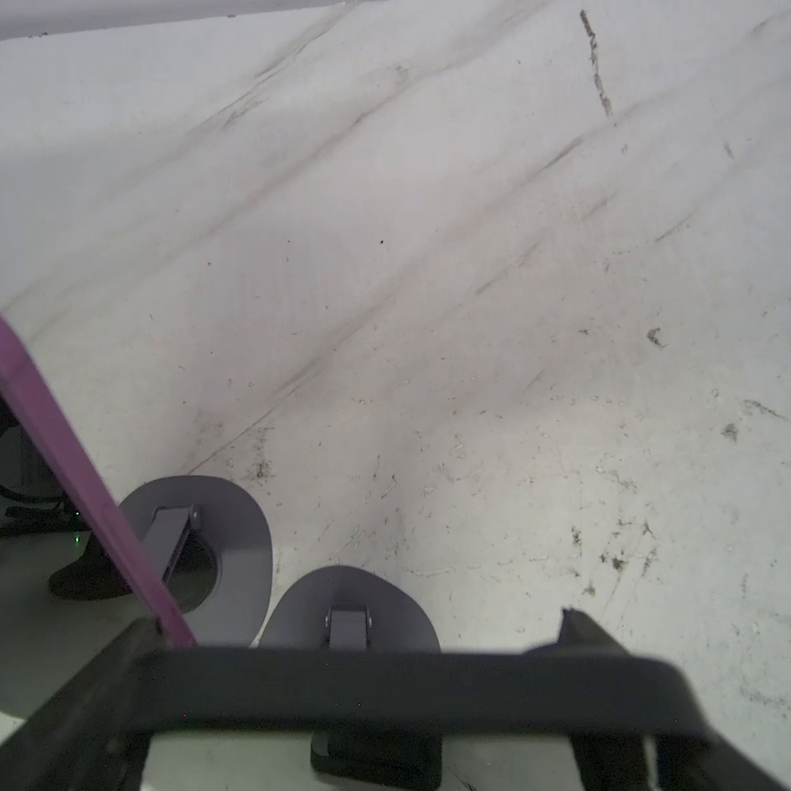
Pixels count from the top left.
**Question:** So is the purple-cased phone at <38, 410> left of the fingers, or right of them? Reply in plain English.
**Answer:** Left, as far as I can tell.

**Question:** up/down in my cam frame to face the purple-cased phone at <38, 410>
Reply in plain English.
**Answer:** Up from the camera's view.

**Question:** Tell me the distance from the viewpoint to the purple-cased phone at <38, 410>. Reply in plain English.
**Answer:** It's 2.8 in away.

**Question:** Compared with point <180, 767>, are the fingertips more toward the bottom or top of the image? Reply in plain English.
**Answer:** The fingertips are nearer the top of the image than point <180, 767>.

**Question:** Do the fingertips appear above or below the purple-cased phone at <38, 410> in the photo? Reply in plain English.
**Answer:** The fingertips appear below the purple-cased phone at <38, 410> in the photo.

